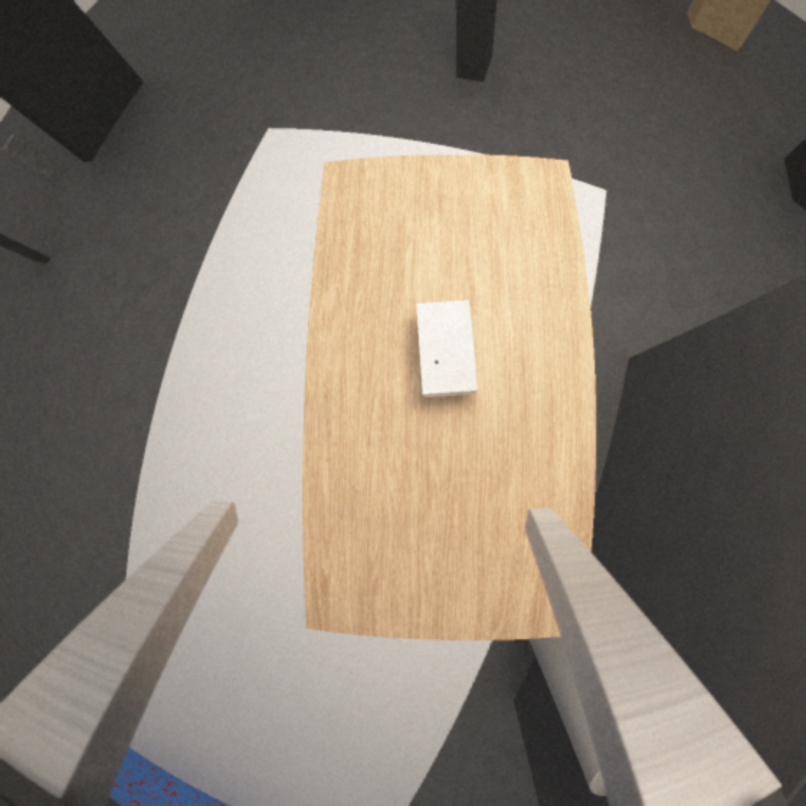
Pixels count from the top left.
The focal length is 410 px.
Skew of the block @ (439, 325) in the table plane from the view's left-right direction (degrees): 87
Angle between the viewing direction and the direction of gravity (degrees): 7
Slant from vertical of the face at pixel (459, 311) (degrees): 90
